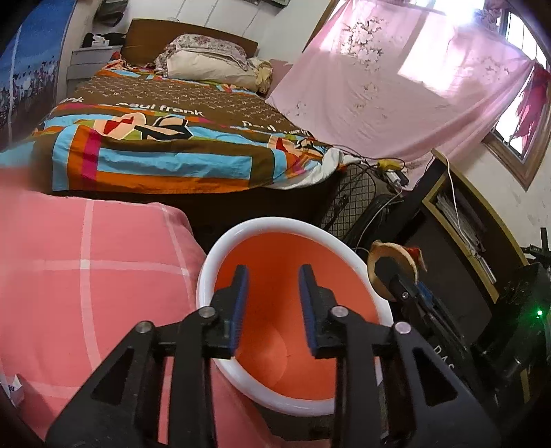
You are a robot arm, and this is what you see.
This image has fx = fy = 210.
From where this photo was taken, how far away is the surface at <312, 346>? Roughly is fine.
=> ~7 centimetres
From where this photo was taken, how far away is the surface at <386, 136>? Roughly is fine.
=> ~88 centimetres
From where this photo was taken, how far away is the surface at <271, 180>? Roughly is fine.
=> ~59 centimetres
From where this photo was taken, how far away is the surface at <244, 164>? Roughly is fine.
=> ~54 centimetres
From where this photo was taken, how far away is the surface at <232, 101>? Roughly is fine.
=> ~115 centimetres
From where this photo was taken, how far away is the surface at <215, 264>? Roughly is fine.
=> ~22 centimetres
